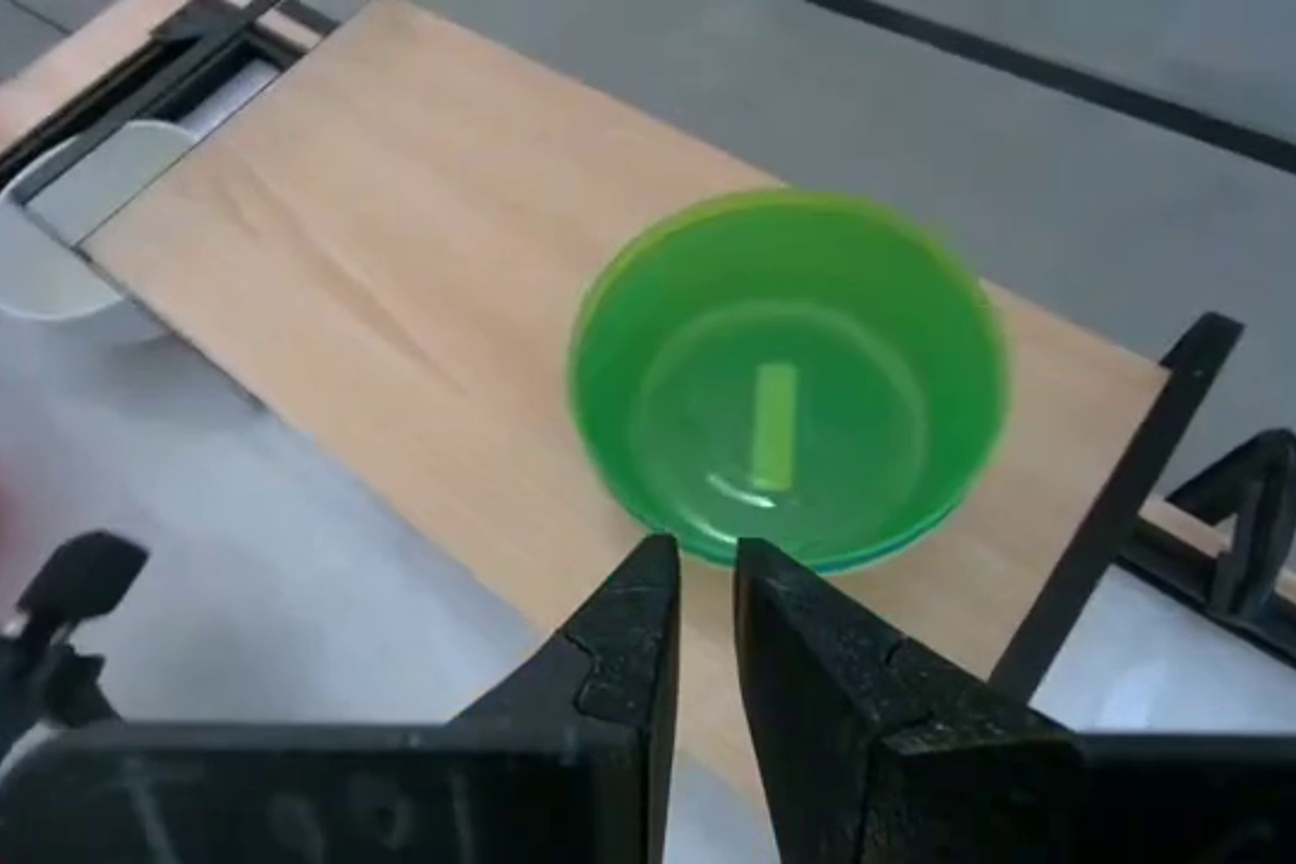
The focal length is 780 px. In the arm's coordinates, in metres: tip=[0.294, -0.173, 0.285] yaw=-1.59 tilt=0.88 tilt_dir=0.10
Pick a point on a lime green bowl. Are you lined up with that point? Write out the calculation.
Lime green bowl: at (790, 382)
Going straight down, the gripper lands at: (730, 726)
Error right in the image ~ 0.026 m
Error up in the image ~ 0.099 m
Image right, in the arm's axes = (cos(yaw), sin(yaw)) = (cos(-1.59), sin(-1.59)) = (-0.019, -1.000)
Image up, in the arm's axes = (-sin(yaw), cos(yaw)) = (1.000, -0.019)
Move = error right * image right + error up * image up = 0.026 * (-0.019, -1.000) + 0.099 * (1.000, -0.019) = (0.099, -0.028) m
New position = tip + move = (0.294, -0.173) + (0.099, -0.028) = (0.393, -0.201) m
Length of the move = sqrt(0.099**2 + (-0.028)**2) = 0.103 m
Lined up (within 0.02 m)? 0.103 >= 0.02, so no
